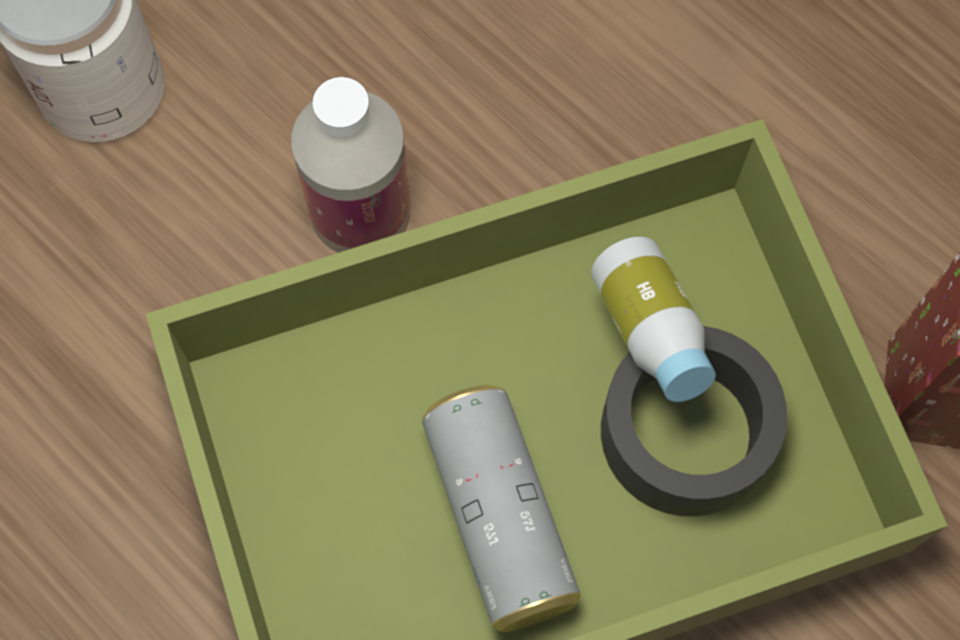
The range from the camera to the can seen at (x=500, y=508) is 83.5cm.
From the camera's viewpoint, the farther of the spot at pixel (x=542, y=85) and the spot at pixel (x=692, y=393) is the spot at pixel (x=542, y=85).
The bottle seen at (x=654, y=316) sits 83.1cm from the camera.
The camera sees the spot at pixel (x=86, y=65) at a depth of 88.0cm.
